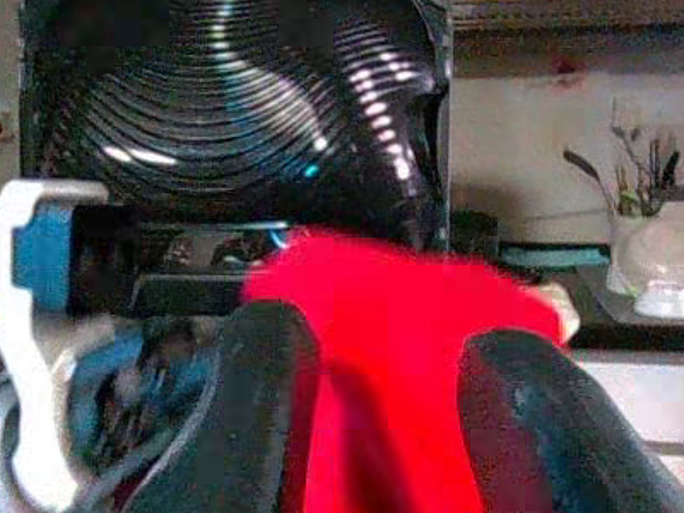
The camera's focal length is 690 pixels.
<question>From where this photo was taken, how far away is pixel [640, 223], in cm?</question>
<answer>~106.5 cm</answer>
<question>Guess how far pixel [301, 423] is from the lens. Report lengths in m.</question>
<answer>~0.074 m</answer>
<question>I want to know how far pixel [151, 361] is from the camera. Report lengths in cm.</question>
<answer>~22.1 cm</answer>
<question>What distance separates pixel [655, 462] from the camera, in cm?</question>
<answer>~6.8 cm</answer>
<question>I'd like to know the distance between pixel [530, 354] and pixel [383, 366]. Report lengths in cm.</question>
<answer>~3.0 cm</answer>
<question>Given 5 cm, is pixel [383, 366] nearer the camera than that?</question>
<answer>no</answer>
